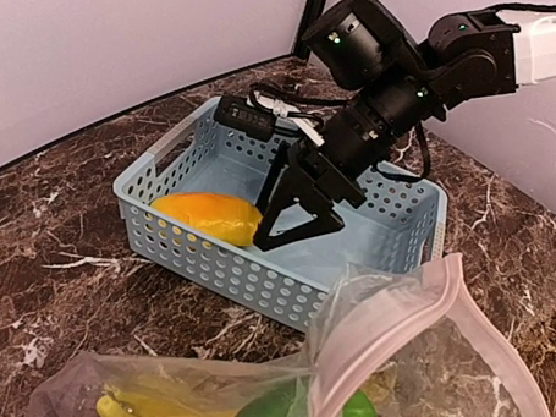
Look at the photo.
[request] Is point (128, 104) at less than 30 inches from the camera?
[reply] yes
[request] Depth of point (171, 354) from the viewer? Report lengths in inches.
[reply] Somewhere near 13.3 inches.
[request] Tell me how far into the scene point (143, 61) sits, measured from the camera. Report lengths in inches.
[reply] 23.2 inches from the camera.
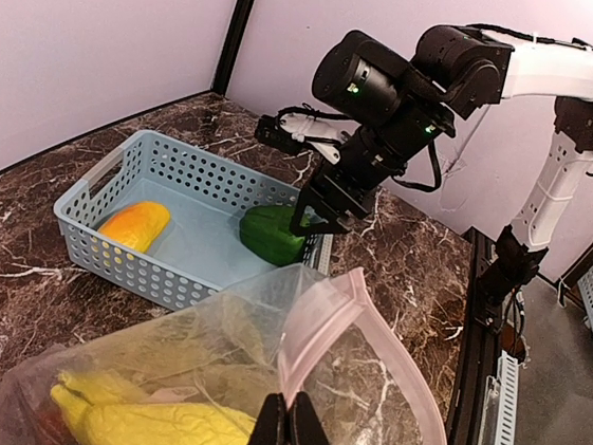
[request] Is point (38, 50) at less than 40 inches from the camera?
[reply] yes
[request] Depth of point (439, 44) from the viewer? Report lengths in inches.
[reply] Somewhere near 11.0 inches.
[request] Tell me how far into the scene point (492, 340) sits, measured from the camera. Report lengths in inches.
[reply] 20.6 inches from the camera.
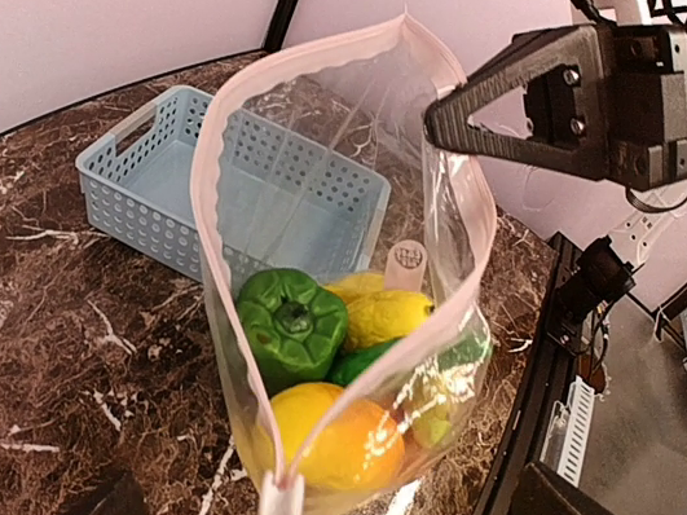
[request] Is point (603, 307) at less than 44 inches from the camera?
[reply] yes
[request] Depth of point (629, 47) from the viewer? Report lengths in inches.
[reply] Somewhere near 5.5 inches.
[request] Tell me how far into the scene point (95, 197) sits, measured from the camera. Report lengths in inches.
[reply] 14.9 inches from the camera.
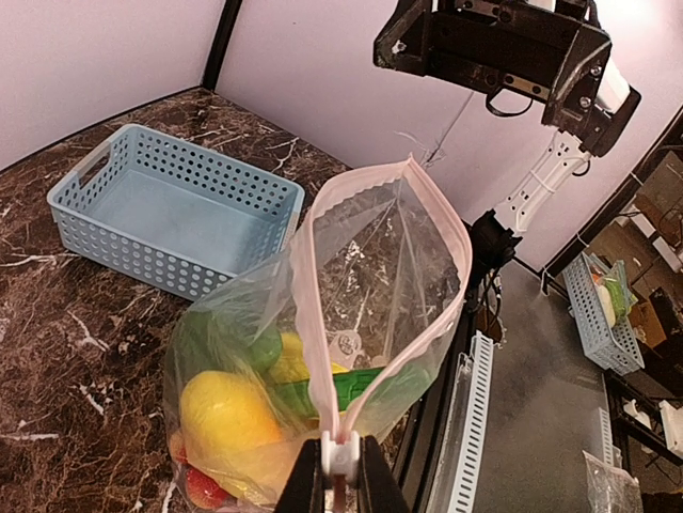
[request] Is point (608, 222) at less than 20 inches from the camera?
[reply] no
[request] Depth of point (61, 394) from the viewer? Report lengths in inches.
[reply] Somewhere near 11.0 inches.
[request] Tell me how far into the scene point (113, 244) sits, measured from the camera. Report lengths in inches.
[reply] 14.2 inches from the camera.
